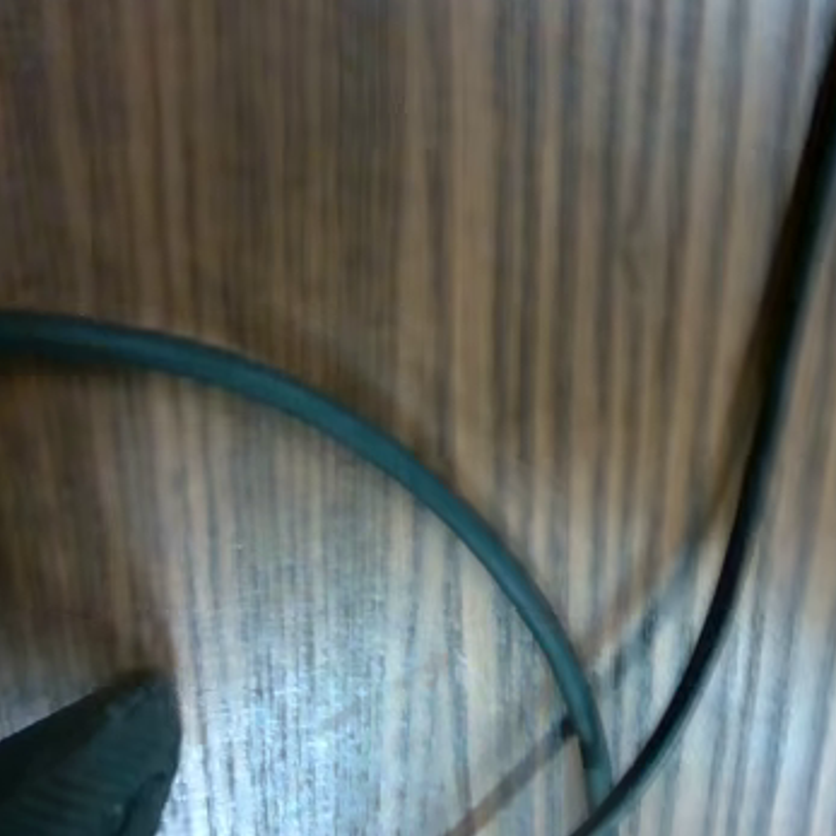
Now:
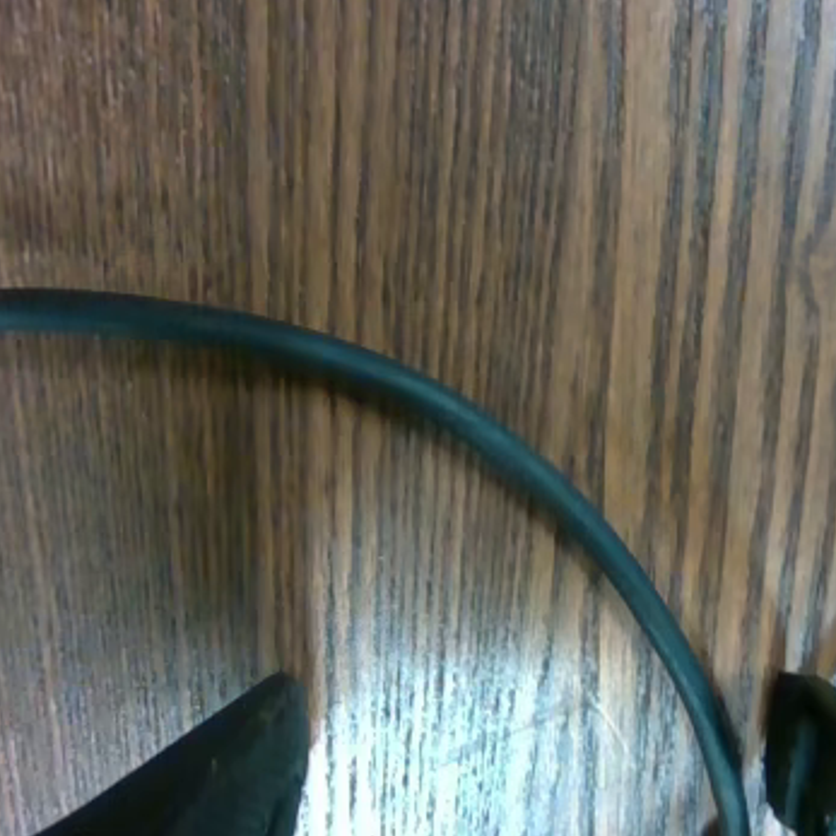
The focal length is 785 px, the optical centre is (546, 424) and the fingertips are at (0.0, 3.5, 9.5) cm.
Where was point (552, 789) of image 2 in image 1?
[427, 741]
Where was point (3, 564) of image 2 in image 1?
out of view
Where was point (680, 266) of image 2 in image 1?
[514, 250]
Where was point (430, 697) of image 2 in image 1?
[301, 673]
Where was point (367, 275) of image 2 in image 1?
[203, 273]
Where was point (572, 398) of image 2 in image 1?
[418, 378]
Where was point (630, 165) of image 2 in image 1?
[460, 153]
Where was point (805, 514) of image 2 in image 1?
[639, 473]
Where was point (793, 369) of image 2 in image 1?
[621, 340]
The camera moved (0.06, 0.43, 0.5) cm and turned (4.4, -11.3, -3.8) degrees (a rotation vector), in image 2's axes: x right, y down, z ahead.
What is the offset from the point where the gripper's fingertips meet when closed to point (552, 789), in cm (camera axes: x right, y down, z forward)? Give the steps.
Match in image 1: (427, 741)
Lens distortion: small
Corrected for the turn = (427, 741) rotated by (-4.4, 11.3, 3.8) degrees = (558, 805)
Disparity in y = 805 − 789 = 16 px
Pixels from centre = 805 − 424 = 381 px
Depth = (focal length × move down − pixels from centre × move ahead) ÷ disparity = (785 × 0.43 − 381 × 0.5) ÷ 16 = (337.55 − 190.5) ÷ 16 = 147.05 ÷ 16 = 9.2 cm
Right of the camera = (x − centre x) × depth ÷ focal length = (552 − 546) × 9.2 ÷ 785 = 0.1 cm
Down from the camera = (y − centre y) × depth ÷ focal length = (789 − 424) × 9.2 ÷ 785 = 4.3 cm
Offset = (right, down, depth) − fingertips = (0.1, 4.3, 9.2) − (0.0, 3.5, 9.5) = (0.1, 0.8, -0.3) cm
Would the fingertips close on that exact spot? yes
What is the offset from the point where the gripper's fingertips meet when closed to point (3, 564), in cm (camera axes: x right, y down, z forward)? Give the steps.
Match in image 1: out of view, so can't triangulate
Estimated depth ≈ 9.0 cm
Right of the camera = (x − centre x) × depth ÷ focal length = (3 − 546) × 9.0 ÷ 785 = -6.2 cm
Down from the camera = (y − centre y) × depth ÷ focal length = (564 − 424) × 9.0 ÷ 785 = 1.6 cm
Offset = (right, down, depth) − fingertips = (-6.2, 1.6, 9.0) − (0.0, 3.5, 9.5) = (-6.2, -1.9, -0.5) cm
Would the fingertips close on that exact spot? no
